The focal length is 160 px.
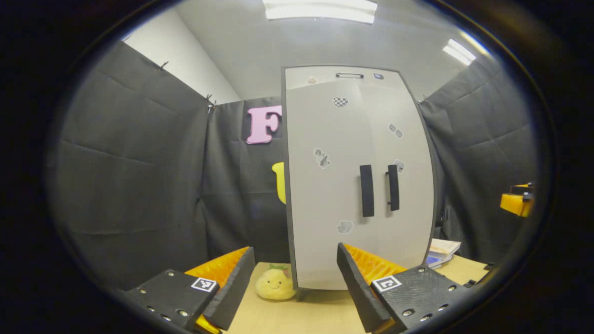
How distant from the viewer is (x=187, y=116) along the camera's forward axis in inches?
37.31

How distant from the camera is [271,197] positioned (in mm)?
1014

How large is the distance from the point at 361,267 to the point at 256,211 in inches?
38.70

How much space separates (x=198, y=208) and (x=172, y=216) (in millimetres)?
237

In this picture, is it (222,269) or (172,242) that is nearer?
(222,269)

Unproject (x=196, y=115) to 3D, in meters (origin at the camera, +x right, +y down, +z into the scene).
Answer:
(-0.801, -0.474, 1.046)

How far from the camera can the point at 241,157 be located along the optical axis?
1067 millimetres

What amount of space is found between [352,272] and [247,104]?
133.6 centimetres

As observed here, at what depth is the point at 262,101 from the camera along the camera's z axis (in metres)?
1.172

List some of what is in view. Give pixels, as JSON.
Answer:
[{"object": "wooden table", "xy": [306, 318]}, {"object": "grey shoe cabinet", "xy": [356, 177]}, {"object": "yellow plush toy", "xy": [275, 283]}]

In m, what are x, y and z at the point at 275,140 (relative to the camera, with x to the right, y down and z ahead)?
(-0.147, -0.207, 1.097)

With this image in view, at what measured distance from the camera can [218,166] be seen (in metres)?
1.046

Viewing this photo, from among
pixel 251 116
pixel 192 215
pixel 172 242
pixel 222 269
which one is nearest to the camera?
pixel 222 269

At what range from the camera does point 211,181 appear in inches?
40.09

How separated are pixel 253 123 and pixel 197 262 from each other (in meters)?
1.219

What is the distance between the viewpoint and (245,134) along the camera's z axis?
1.113 metres

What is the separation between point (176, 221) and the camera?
0.722 metres

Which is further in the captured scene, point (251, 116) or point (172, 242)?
point (251, 116)
